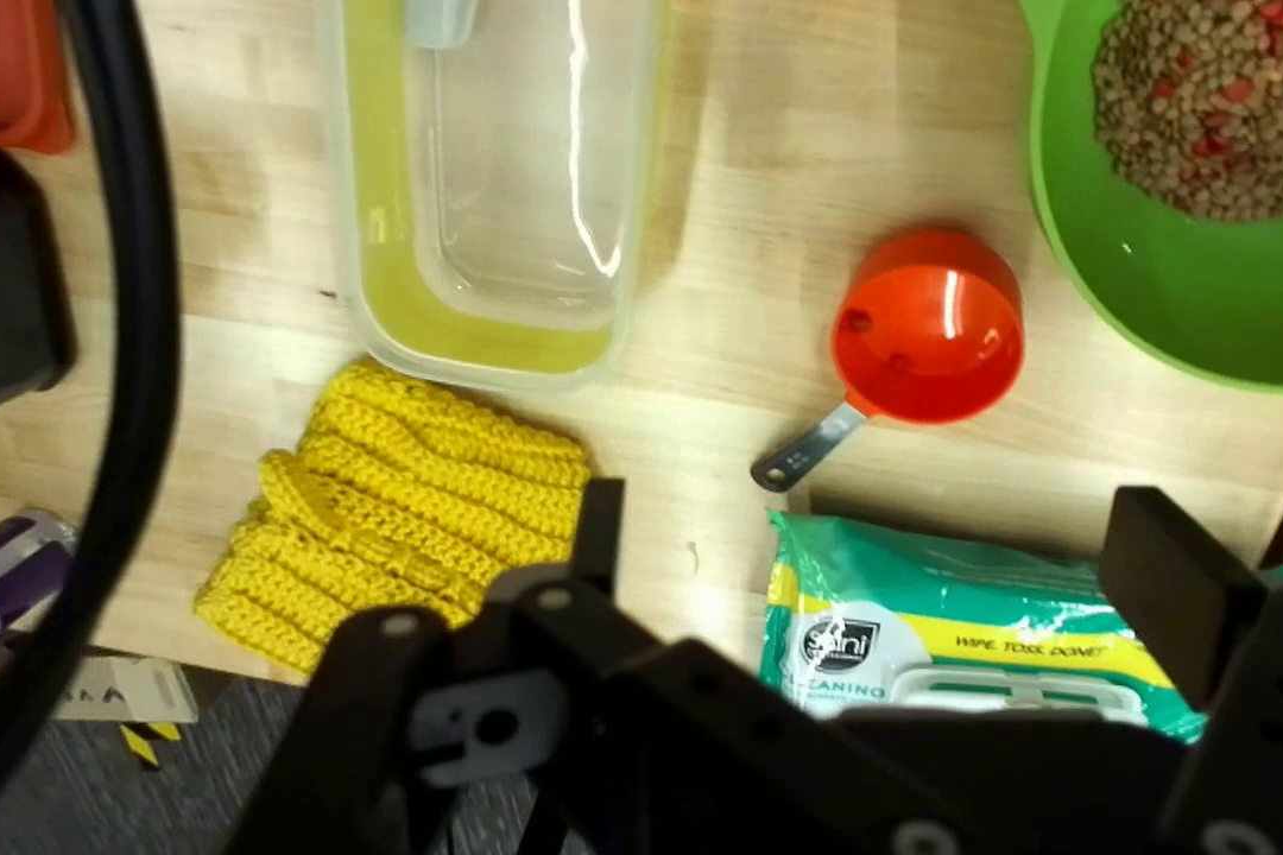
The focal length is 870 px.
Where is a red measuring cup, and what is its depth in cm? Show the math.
Pixel: (928, 336)
Opposite edges: (831, 343), (968, 416)
Size in the image = √((968 − 831)² + (416 − 343)²) = 155 px
Physical size ≈ 6.2 cm
Depth = focal length × physical size ÷ size in the image = 870 × 6.2 ÷ 155 = 34.8 cm
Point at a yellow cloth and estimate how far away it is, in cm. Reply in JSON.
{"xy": [421, 496], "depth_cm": 42.3}
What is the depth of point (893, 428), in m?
0.40
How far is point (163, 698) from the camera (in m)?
1.53
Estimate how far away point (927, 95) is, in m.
0.33
